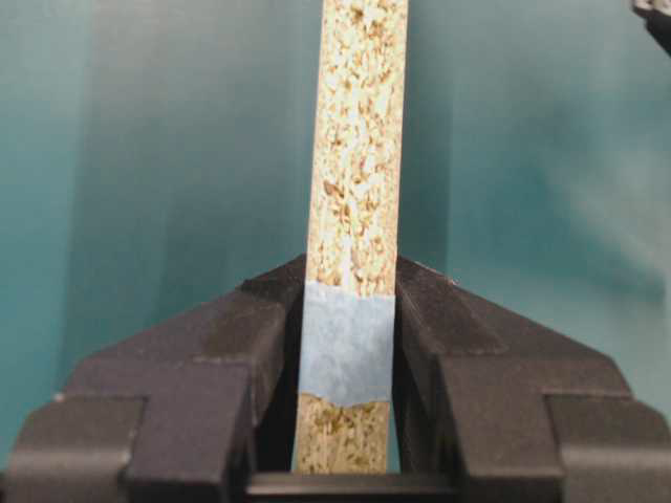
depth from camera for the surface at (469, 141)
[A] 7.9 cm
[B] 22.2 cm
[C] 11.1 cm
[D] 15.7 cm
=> D
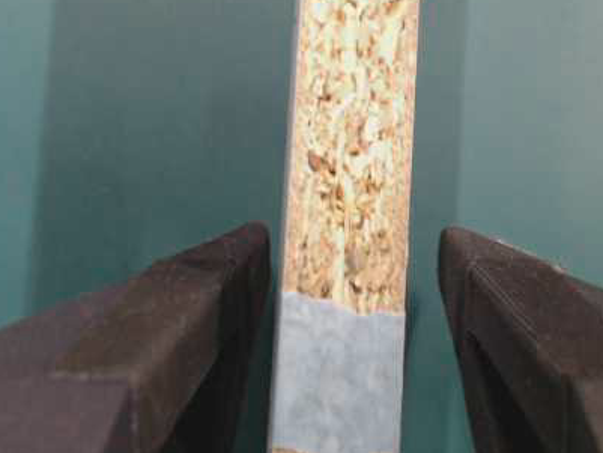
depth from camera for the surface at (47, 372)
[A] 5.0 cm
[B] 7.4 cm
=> B
